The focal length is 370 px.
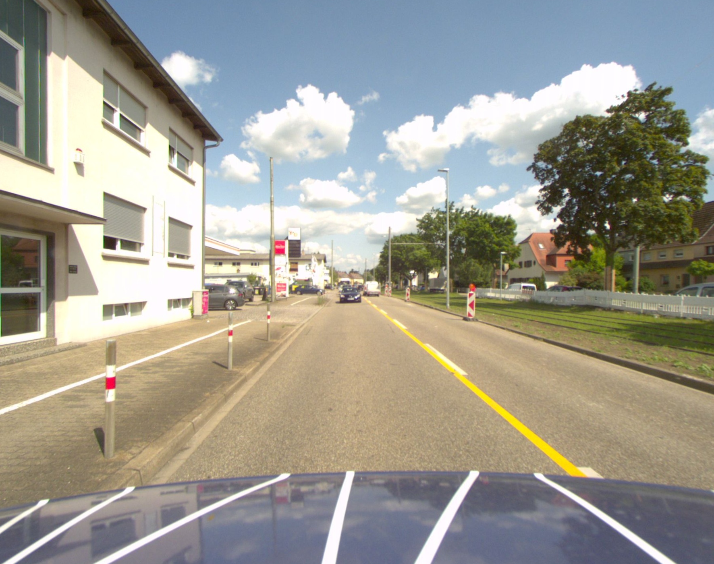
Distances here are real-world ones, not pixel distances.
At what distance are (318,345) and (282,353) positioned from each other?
1273 mm

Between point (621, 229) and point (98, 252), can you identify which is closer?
point (98, 252)

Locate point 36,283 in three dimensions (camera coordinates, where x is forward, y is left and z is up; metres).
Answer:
(7.05, 6.26, -0.03)

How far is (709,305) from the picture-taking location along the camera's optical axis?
50.2 feet

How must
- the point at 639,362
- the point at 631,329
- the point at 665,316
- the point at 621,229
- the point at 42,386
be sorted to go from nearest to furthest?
1. the point at 42,386
2. the point at 639,362
3. the point at 631,329
4. the point at 665,316
5. the point at 621,229

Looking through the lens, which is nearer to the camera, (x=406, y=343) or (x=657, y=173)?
(x=406, y=343)

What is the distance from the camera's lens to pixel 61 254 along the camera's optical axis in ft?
24.8

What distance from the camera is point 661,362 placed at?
788 cm

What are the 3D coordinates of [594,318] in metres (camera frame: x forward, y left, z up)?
(18.44, -11.80, -1.83)

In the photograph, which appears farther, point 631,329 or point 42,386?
point 631,329

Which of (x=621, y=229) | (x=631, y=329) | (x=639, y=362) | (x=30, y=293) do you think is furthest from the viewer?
(x=621, y=229)

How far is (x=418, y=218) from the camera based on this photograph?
2223 inches

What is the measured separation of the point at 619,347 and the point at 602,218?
16.8 m

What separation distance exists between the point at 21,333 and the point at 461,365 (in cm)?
893

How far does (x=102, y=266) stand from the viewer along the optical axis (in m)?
8.74

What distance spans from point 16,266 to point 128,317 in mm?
2938

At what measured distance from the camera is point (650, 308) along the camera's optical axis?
18.2 m

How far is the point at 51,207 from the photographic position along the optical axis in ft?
23.9

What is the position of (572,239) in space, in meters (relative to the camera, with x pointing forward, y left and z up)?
(25.37, -14.66, 2.90)

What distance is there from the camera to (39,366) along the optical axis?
254 inches

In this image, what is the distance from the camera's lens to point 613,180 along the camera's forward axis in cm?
2072

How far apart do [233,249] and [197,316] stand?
2097cm

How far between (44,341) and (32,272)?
1369mm
